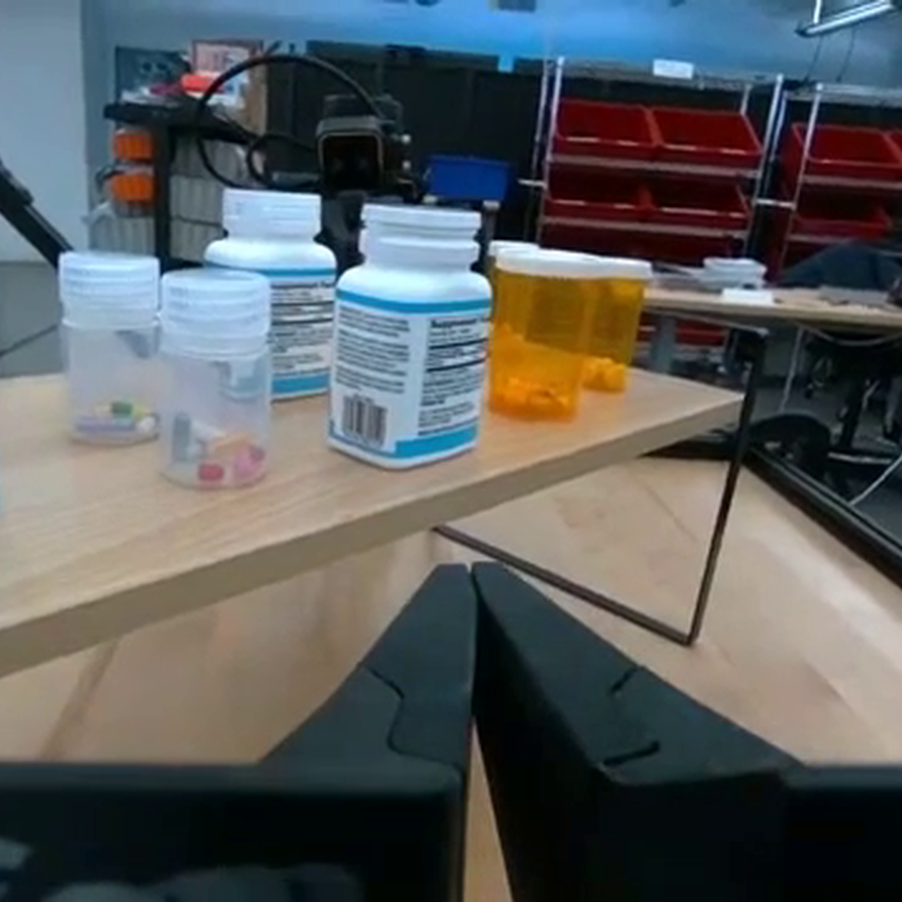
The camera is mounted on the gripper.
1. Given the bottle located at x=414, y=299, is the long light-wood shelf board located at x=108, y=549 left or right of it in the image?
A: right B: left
B
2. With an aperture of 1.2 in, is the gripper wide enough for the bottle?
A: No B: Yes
A
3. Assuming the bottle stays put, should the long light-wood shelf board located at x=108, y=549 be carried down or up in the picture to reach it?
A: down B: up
B
